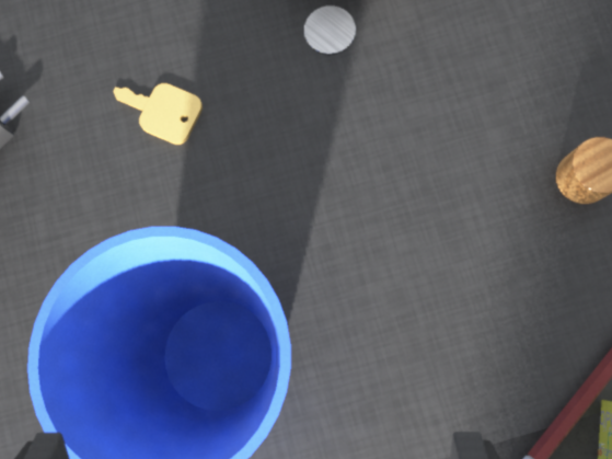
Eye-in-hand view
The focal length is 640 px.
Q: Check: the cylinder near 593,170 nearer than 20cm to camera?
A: no
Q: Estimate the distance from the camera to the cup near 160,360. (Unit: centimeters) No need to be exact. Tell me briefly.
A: Roughly 27cm from the viewpoint.
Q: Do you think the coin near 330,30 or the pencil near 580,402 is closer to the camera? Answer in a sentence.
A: That would be the pencil.
